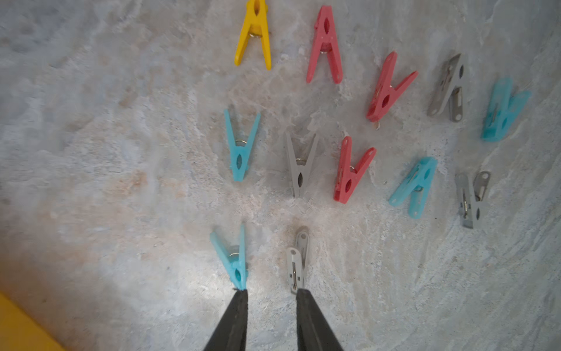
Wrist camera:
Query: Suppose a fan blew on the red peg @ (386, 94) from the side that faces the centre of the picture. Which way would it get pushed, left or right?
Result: right
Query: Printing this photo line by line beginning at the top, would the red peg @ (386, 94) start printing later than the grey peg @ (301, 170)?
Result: no
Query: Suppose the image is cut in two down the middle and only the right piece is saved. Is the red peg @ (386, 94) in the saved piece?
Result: yes
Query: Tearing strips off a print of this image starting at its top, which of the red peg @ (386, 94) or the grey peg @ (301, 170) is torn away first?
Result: the red peg
